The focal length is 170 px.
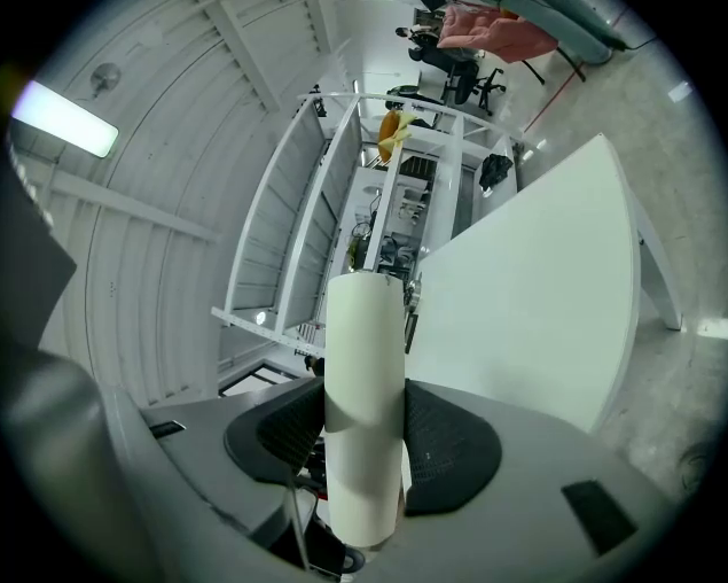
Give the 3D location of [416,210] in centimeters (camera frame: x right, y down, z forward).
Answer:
(124.4, -191.2, 378.3)

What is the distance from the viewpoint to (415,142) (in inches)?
52.84

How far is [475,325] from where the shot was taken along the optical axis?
251 millimetres

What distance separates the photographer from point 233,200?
157.6 cm

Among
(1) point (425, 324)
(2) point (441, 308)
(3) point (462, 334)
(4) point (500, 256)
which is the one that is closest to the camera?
(4) point (500, 256)

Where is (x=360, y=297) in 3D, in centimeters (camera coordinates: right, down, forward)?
(-0.2, 0.4, 10.1)

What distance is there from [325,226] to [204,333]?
5.779 ft

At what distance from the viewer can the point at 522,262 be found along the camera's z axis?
0.555 feet

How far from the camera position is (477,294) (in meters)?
0.264

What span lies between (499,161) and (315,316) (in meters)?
1.941

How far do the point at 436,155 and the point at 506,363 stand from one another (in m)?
1.986

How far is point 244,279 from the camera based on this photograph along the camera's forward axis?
41.18 inches

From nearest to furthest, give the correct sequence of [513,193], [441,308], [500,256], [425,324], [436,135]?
[500,256] < [441,308] < [425,324] < [513,193] < [436,135]

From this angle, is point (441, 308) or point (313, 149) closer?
point (441, 308)

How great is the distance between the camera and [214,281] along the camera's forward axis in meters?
1.523

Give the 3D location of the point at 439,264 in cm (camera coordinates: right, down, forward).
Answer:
(23.0, -8.2, 49.9)

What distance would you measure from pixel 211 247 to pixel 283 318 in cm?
144.0

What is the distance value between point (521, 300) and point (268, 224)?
1.422 metres

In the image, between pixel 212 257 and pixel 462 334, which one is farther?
pixel 212 257

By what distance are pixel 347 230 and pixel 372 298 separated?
569.1 centimetres

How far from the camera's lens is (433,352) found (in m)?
0.387

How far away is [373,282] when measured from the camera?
0.339 ft

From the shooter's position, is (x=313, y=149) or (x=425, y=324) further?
(x=313, y=149)
